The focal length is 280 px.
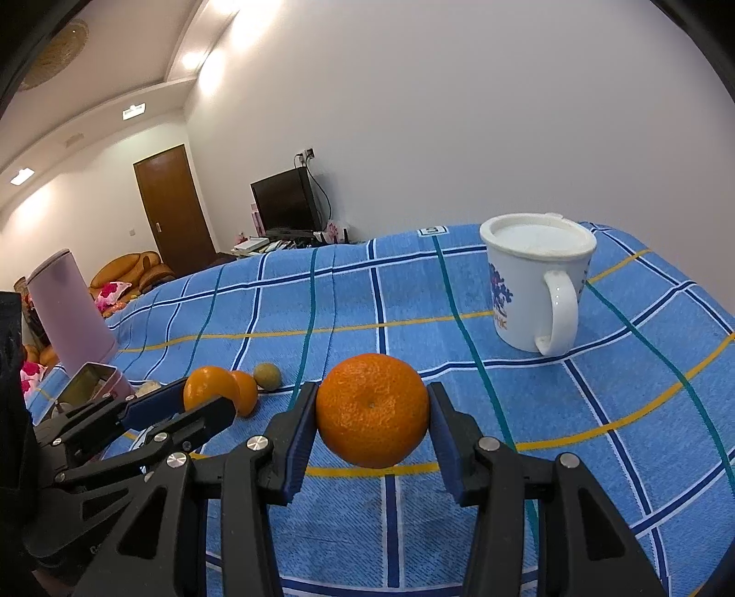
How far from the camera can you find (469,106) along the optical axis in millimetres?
856

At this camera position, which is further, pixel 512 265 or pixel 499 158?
pixel 499 158

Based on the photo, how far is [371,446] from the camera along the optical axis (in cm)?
9.3

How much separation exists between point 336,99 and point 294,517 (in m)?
1.740

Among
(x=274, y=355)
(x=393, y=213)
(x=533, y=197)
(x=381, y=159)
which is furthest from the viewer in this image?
(x=393, y=213)

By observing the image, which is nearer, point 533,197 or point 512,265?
point 512,265

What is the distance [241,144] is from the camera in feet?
6.835

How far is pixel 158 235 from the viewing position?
3.187m

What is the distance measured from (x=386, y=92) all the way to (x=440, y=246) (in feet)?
4.061

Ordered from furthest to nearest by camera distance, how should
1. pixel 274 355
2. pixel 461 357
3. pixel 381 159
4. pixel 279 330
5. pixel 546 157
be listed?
1. pixel 381 159
2. pixel 546 157
3. pixel 279 330
4. pixel 274 355
5. pixel 461 357

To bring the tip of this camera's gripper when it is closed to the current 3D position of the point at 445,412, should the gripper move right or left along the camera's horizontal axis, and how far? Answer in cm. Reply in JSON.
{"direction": "right", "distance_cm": 2.5}

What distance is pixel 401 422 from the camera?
0.096 metres

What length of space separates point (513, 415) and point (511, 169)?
1.084m

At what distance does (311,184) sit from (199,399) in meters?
1.835

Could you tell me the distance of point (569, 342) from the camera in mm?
155

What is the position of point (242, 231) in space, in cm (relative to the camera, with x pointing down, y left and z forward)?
(-98.6, 148.8, 291.8)

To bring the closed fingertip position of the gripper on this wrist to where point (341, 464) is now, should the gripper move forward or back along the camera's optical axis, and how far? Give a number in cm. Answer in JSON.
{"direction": "forward", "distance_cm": 3.2}

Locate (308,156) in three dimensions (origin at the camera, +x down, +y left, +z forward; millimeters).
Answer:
(-1045, 413, 1603)

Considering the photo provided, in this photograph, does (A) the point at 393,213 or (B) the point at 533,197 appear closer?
(B) the point at 533,197

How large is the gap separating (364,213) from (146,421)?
160.0 cm

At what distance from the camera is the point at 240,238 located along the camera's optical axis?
2.410 m

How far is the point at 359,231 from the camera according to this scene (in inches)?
65.76

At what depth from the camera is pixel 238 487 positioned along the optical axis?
5.6cm

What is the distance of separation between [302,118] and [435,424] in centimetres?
196.7

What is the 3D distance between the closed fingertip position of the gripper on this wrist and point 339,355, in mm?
131

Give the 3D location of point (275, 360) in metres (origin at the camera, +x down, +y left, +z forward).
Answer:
(0.044, 0.094, 0.267)

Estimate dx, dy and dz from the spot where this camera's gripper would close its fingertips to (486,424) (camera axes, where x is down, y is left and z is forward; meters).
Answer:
(0.030, -0.070, 0.026)
